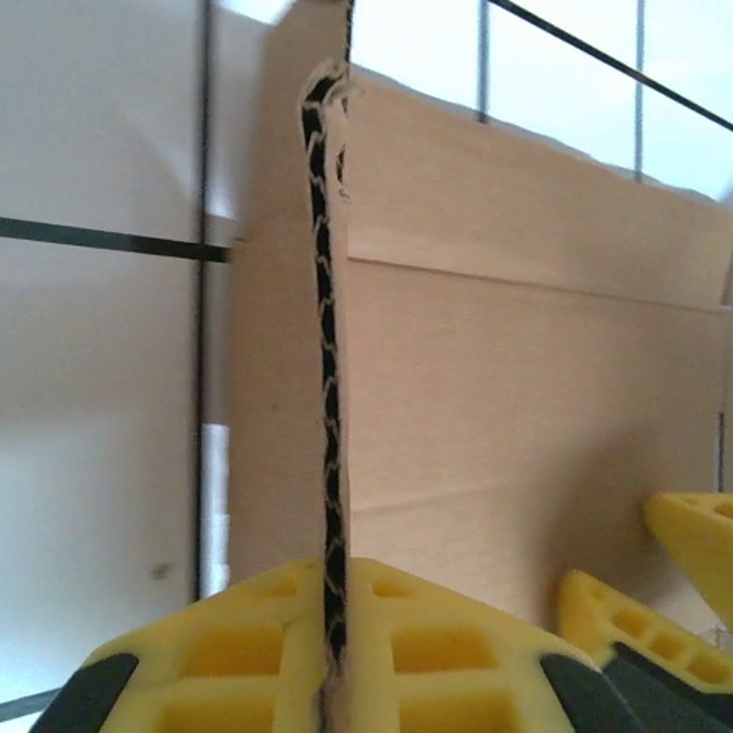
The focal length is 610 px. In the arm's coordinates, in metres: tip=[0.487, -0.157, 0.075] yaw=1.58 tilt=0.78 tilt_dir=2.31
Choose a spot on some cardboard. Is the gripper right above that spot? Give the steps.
Cardboard: at (548, 358)
Spot straight below the gripper: (174, 518)
Offset right in the image ≈ 0.145 m
Offset up in the image ≈ 0.042 m
Image right, in the arm's axes = (cos(yaw), sin(yaw)) = (cos(1.58), sin(1.58)) = (-0.009, 1.000)
Image up, in the arm's axes = (-sin(yaw), cos(yaw)) = (-1.000, -0.009)
Move = offset right × image right + offset up × image up = 0.145 × (-0.009, 1.000) + 0.042 × (-1.000, -0.009) = (-0.043, 0.145) m
Goal = tip + move = (0.487, -0.157) + (-0.043, 0.145) = (0.444, -0.012) m
Length of the move = √((-0.043)² + 0.145²) = 0.151 m
Lined up (within 0.02 m)? 0.151 ≥ 0.02, so no
